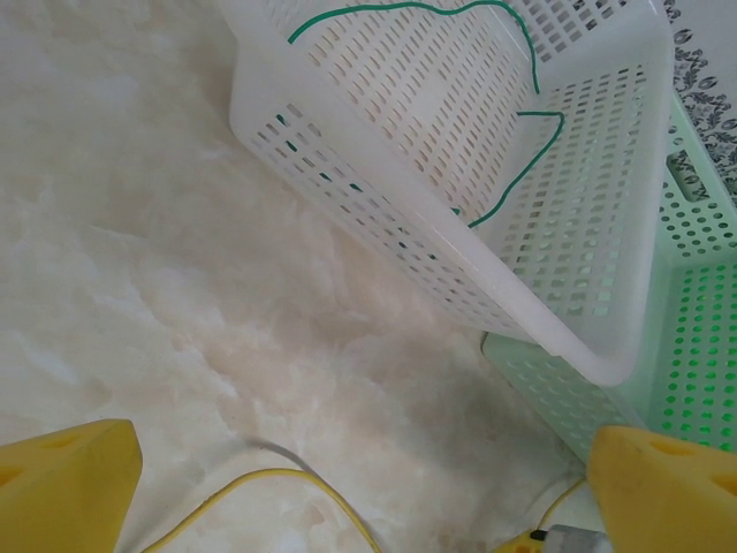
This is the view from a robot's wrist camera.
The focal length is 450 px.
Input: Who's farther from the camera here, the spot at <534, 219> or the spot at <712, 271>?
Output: The spot at <712, 271> is the more distant one.
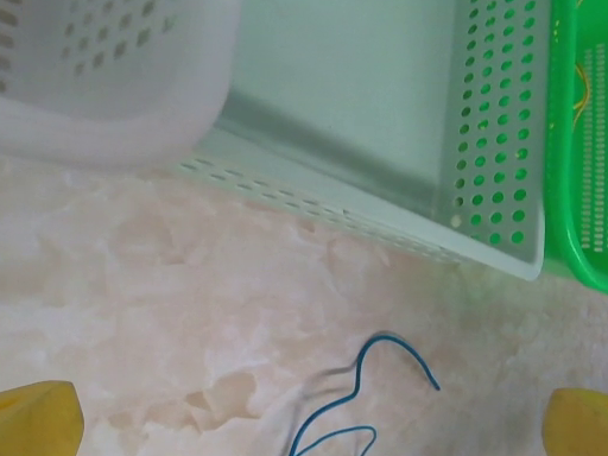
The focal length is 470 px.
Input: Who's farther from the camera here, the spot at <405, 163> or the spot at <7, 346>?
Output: The spot at <405, 163> is the more distant one.
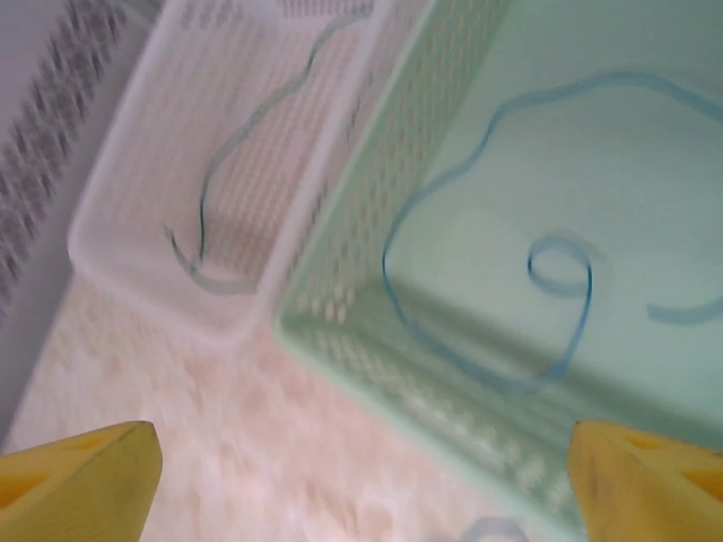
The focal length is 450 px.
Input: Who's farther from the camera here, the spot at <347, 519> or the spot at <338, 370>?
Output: The spot at <347, 519> is the more distant one.
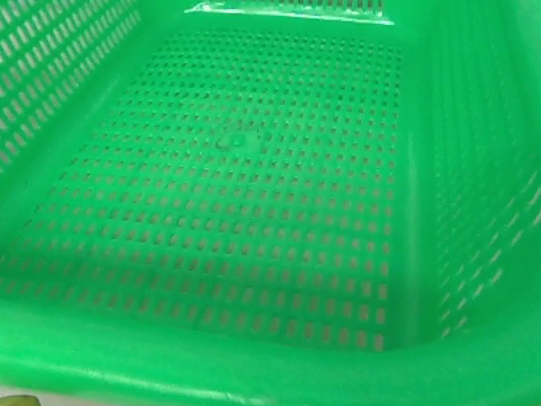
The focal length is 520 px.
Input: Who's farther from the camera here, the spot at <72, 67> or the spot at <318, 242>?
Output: The spot at <72, 67> is the more distant one.
